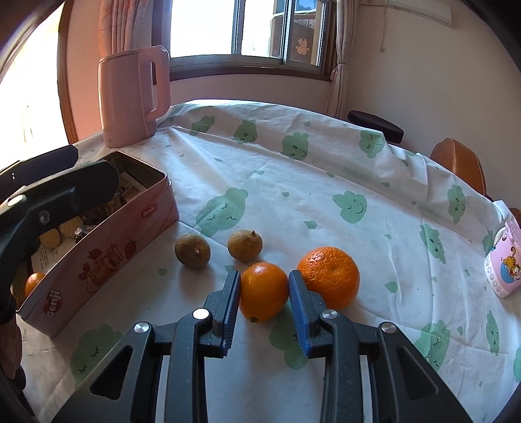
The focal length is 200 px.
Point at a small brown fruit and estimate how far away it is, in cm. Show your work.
Pixel: (192, 249)
Edges: (179, 237), (206, 264)
Size in the image = √((206 - 179)² + (264 - 237)²) = 38 px
Real size ≈ 2.8 cm
Distance from the camera = focal length · real size / size in the image = 200 · 2.8 / 38 = 14.7 cm
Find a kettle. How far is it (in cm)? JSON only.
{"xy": [129, 115], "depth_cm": 29.3}
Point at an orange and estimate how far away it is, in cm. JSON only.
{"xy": [330, 272], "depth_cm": 12.2}
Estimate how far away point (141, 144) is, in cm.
32.2
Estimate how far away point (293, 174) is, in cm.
25.7
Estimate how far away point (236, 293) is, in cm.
9.9
